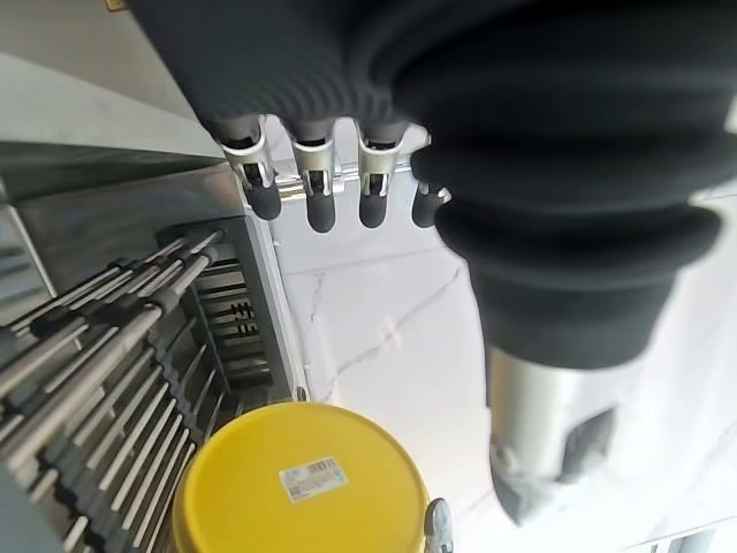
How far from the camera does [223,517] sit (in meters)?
0.23

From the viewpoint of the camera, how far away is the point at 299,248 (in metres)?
0.53

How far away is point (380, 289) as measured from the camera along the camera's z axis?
57.0 centimetres

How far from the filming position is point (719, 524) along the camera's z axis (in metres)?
0.86

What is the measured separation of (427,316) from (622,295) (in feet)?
1.81

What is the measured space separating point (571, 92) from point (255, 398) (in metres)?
0.42

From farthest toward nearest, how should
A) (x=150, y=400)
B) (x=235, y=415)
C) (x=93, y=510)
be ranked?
(x=235, y=415), (x=150, y=400), (x=93, y=510)

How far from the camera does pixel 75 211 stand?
0.32 metres

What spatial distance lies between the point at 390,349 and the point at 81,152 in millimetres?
514

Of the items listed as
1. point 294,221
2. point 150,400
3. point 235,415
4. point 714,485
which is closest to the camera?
point 150,400

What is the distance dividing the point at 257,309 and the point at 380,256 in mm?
230

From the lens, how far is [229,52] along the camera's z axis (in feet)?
0.20

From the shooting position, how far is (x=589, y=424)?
0.07 meters

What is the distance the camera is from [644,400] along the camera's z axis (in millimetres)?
674

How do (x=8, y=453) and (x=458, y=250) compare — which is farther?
(x=8, y=453)

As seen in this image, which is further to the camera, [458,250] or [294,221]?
[294,221]

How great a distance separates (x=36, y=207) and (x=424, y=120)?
0.40 meters

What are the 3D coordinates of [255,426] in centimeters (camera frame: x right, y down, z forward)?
(-10.4, 11.4, 31.2)

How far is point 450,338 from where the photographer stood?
621mm

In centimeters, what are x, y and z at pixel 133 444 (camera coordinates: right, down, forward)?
(-16.2, 9.9, 24.0)

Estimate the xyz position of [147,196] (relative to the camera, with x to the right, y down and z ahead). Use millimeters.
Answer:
(-205, -90, 325)

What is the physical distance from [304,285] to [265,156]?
415mm

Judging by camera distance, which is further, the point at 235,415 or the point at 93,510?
the point at 235,415
